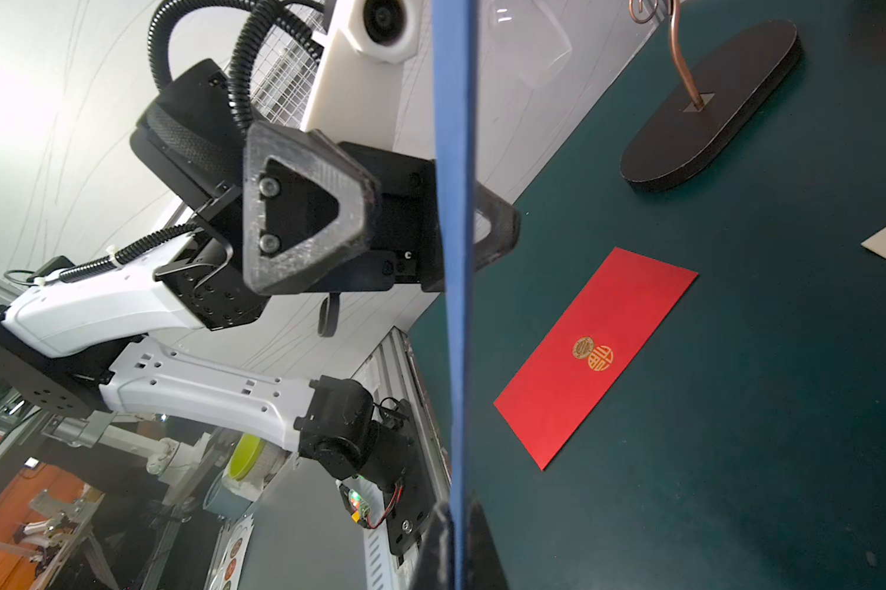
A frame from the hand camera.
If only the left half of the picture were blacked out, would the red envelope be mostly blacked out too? no
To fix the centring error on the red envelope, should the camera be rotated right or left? right
